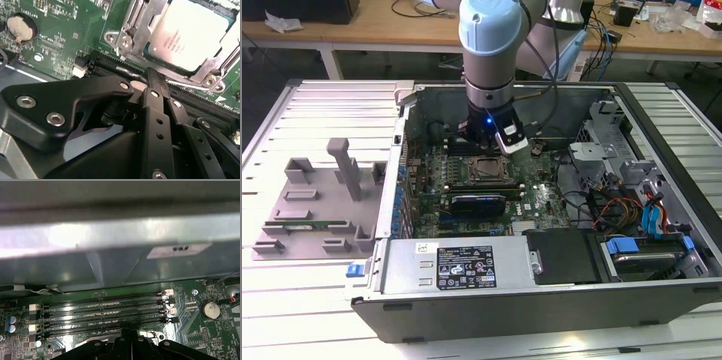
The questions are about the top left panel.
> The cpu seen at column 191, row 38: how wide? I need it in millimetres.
44 millimetres
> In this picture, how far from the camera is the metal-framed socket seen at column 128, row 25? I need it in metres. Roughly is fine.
0.14 metres
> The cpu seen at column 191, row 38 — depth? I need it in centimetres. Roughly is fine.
13 centimetres
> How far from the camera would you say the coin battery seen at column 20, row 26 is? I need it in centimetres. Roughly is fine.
15 centimetres
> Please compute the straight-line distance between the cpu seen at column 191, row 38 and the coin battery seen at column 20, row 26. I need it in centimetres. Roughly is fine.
13 centimetres
